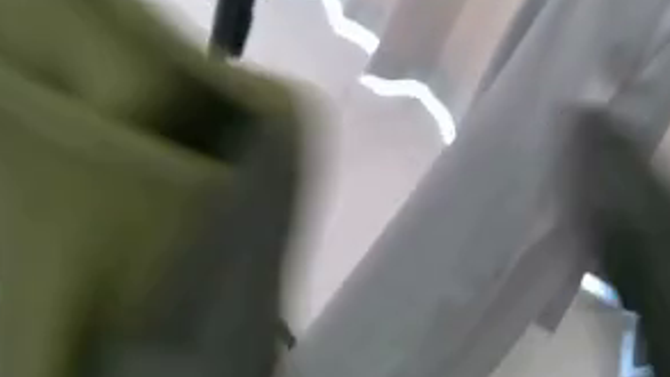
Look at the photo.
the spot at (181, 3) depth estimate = 167 centimeters
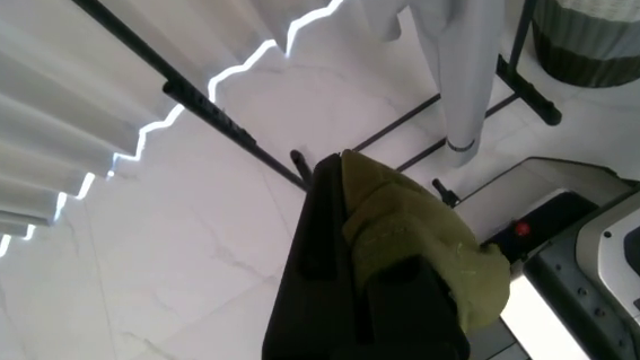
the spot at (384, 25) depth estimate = 72 centimeters
